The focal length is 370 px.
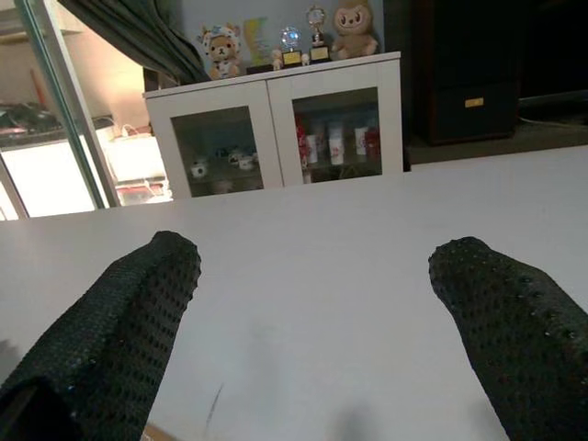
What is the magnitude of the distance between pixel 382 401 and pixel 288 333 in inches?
3.49

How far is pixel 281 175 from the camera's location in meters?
1.049

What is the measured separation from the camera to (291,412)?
216mm

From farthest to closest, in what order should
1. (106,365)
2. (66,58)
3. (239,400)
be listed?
(66,58), (239,400), (106,365)

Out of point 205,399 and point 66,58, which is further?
point 66,58

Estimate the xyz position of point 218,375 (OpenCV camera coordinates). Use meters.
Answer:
(-0.050, 0.108, 0.252)

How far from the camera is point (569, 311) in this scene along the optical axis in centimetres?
6.4

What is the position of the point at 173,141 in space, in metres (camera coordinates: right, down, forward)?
(-0.328, -0.213, 1.032)

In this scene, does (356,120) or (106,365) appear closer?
(106,365)

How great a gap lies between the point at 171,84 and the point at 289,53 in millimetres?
434

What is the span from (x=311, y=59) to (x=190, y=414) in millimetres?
1105

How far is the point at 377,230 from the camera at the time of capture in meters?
0.412

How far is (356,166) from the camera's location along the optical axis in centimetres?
103.8

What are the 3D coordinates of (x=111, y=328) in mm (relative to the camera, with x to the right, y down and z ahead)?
(-30, 19, 62)

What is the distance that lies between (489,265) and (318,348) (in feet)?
0.649

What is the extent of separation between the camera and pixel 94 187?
58.96 inches

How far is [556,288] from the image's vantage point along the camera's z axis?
71 millimetres

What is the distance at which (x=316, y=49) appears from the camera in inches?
44.63

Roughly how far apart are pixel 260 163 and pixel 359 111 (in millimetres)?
306

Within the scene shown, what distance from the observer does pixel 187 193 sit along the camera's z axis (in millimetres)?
1086

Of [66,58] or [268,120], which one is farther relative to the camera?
[66,58]

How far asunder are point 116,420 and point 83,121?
1.578 metres

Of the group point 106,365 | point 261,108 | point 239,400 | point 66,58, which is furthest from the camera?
point 66,58
